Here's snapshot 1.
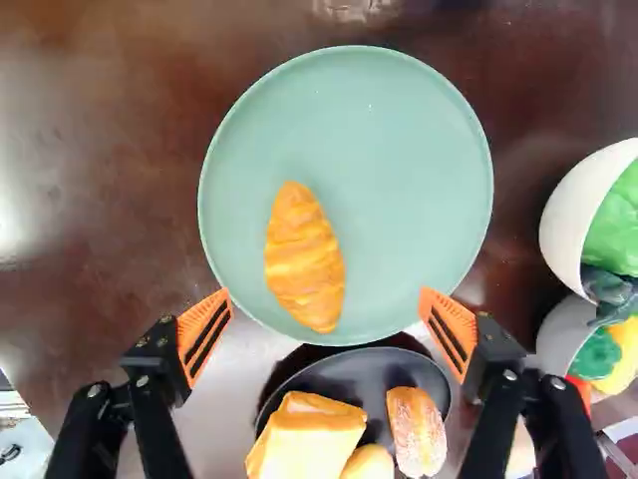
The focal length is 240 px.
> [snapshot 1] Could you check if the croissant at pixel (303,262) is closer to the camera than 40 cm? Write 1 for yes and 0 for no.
1
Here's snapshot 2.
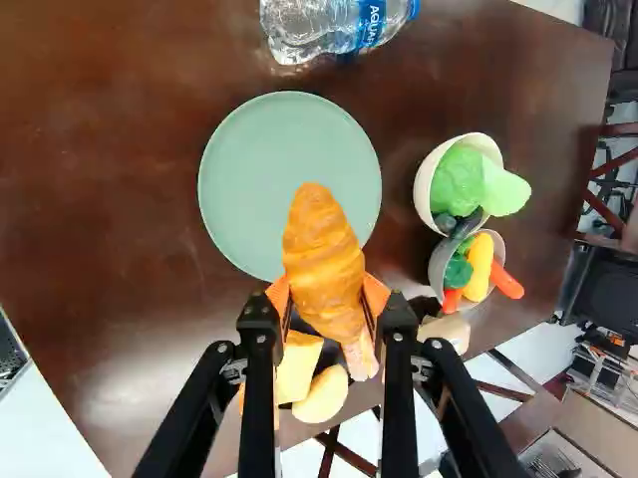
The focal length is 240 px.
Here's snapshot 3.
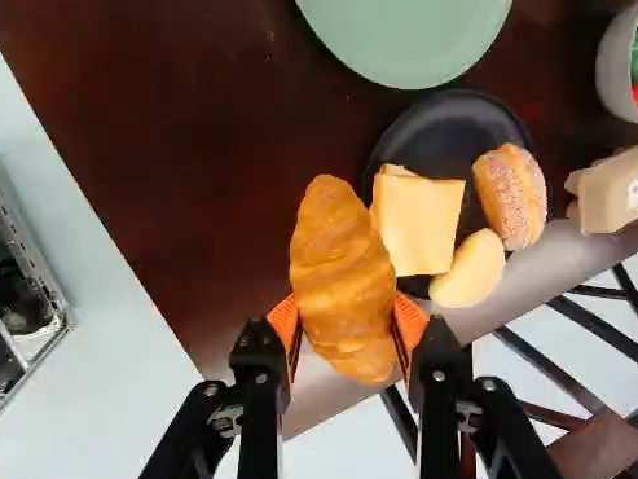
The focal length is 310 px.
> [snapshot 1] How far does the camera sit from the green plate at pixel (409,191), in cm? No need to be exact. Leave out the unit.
22
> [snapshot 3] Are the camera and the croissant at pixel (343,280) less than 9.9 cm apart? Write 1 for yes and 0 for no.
0
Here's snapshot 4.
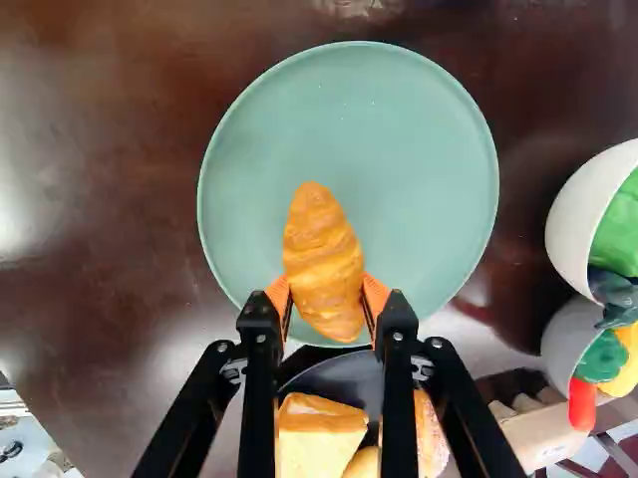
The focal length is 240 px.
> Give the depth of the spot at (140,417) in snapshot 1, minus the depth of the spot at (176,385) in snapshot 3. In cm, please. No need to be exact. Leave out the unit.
-103
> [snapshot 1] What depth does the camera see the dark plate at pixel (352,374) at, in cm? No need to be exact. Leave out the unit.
29
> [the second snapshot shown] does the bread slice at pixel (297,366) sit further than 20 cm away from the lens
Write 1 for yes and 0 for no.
1
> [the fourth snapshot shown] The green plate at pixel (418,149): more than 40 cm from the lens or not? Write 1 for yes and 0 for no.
0
